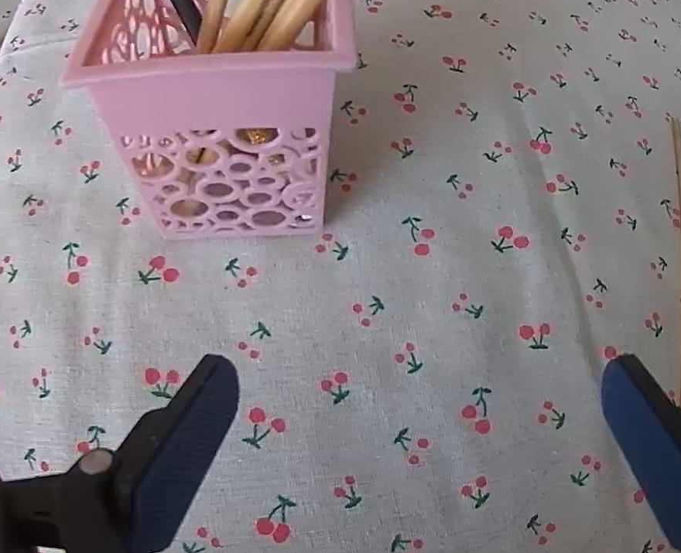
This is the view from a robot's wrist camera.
<question>What's the distance from my viewpoint to the spot at pixel (473, 257) in centimeters? No need to be exact. Use a full sentence.</question>
<answer>Seen from the camera, the spot at pixel (473, 257) lies at a depth of 20 cm.</answer>
<question>The spot at pixel (442, 119) nearer to the lens than the spot at pixel (340, 338)?</question>
<answer>nope</answer>
<question>How far off is the spot at pixel (23, 179) from whoever took this picture in centimeters? No need to be exact. Use a full sentence.</question>
<answer>The scene depth at the spot at pixel (23, 179) is 19 cm.</answer>
